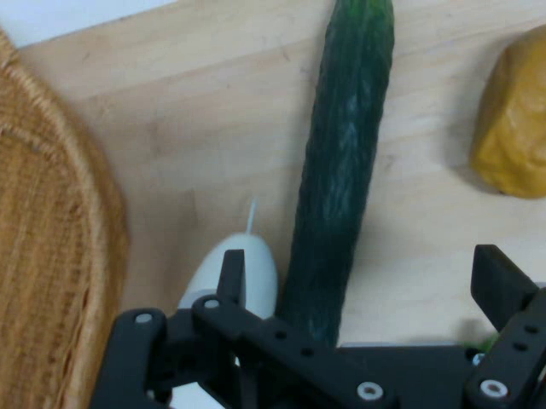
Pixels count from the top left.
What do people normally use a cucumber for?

It is normally eaten, often sliced raw into salads or pickled.

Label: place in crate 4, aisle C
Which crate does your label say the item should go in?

The label says it should go in crate 4.

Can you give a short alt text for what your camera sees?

A robot gripper hovers over a pale wooden surface with vegetables, a mustard-yellow lump and a woven item on it.

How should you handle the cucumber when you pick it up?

Grip it gently across its middle so that it stays balanced and doesn't get bruised.

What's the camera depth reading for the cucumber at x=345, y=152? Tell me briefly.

That's 258 mm.

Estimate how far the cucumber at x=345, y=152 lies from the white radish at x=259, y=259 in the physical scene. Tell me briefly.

About 71 mm.

